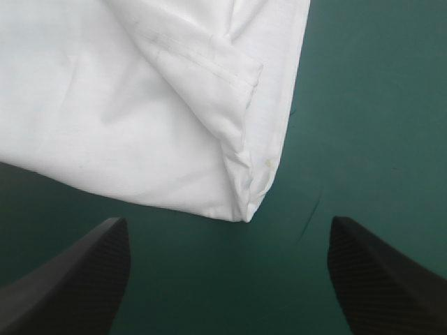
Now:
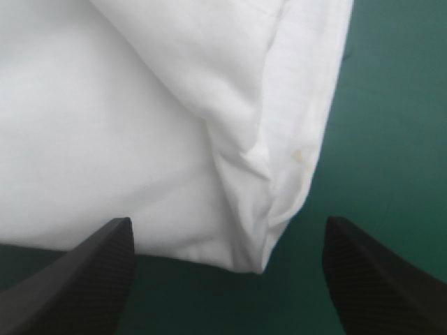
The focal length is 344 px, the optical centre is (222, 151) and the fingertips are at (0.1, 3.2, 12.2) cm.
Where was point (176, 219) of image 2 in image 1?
[204, 193]
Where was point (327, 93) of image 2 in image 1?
[282, 130]
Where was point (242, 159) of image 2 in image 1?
[236, 156]
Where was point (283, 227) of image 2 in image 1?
[260, 200]
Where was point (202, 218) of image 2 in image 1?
[217, 193]
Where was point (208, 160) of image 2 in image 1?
[221, 161]
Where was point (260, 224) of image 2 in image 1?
[246, 191]
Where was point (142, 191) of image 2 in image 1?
[188, 176]
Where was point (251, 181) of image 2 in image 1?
[240, 168]
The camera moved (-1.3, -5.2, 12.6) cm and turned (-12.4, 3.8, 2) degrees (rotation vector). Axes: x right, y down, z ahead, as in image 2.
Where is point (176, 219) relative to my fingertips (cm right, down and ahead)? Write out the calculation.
Same point in image 1: (204, 193)
Lens distortion: small
With the camera's turn undone = (204, 193) rotated by (12.4, -3.8, -2) degrees = (181, 119)
Shift in y = 119 - 219 = -100 px
Pixels from centre = 119 - 151 = -32 px
Depth = (focal length * move down - pixels from centre * move ahead) / shift = (344 * (-5.2) - (-32) * 12.6) / (-100) = (-1788.8 - (-403.2)) / (-100) = -1385.6 / (-100) = 13.9 cm
Right of the camera = (x - centre x) * depth / focal length = (176 - 222) * 13.9 / 344 = -1.9 cm
Down from the camera = (y - centre y) * depth / focal length = (219 - 151) * 13.9 / 344 = 2.7 cm
Offset = (right, down, depth) - fingertips = (-1.9, 2.7, 13.9) - (0.1, 3.2, 12.2) = (-2.0, -0.5, 1.7) cm
Between the fingers? no
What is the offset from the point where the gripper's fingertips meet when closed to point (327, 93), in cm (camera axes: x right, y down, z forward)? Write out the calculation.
Same point in image 1: (282, 130)
Lens distortion: small
With the camera's turn undone = (282, 130) rotated by (12.4, -3.8, -2) degrees = (258, 52)
Shift in x = 258 - 327 = -69 px
Pixels from centre = 258 - 222 = 36 px
Depth = (focal length * move right - pixels from centre * move ahead) / shift = (344 * (-1.3) - 36 * 12.6) / (-69) = (-447.2 - 453.6) / (-69) = -900.8 / (-69) = 13.1 cm
Right of the camera = (x - centre x) * depth / focal length = (327 - 222) * 13.1 / 344 = 4.0 cm
Down from the camera = (y - centre y) * depth / focal length = (93 - 151) * 13.1 / 344 = -2.2 cm
Offset = (right, down, depth) - fingertips = (4.0, -2.2, 13.1) - (0.1, 3.2, 12.2) = (3.9, -5.4, 0.9) cm
Between the fingers? no
